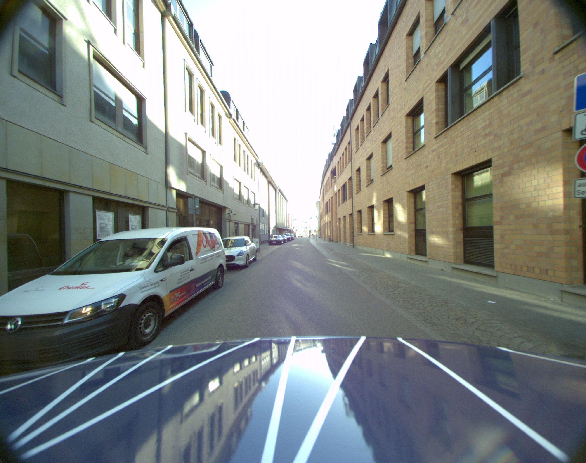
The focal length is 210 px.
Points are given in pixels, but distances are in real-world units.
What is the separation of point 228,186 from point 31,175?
1363 centimetres

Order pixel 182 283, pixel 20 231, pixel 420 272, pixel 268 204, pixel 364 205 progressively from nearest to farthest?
1. pixel 182 283
2. pixel 20 231
3. pixel 420 272
4. pixel 364 205
5. pixel 268 204

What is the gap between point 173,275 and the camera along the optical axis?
3569 millimetres

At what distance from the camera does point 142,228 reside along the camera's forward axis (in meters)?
8.18

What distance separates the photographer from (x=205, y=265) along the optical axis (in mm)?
5139

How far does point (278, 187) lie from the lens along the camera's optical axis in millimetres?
44977

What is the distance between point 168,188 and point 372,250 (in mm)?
13359

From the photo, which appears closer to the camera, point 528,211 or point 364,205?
point 528,211

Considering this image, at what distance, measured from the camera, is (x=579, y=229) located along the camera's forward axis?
162 inches

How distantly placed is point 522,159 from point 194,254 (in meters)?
8.01

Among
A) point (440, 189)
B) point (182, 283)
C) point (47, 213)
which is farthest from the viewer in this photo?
point (440, 189)

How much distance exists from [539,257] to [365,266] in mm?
6083

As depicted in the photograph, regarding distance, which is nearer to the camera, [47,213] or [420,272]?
[47,213]

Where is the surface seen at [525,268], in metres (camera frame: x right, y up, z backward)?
(5.47, -0.81, -4.85)

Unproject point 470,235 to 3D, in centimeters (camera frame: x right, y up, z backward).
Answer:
(592, -7, -692)

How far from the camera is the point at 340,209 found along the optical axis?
26.7 meters

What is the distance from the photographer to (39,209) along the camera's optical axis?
4.81 metres

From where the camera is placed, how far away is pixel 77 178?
5534mm

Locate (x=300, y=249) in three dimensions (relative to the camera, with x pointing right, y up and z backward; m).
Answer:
(0.60, -1.54, -19.64)

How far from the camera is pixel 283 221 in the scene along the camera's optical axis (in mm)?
57132

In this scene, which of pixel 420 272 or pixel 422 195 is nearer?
pixel 420 272

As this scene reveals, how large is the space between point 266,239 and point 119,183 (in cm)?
2729

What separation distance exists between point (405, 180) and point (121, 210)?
12130mm
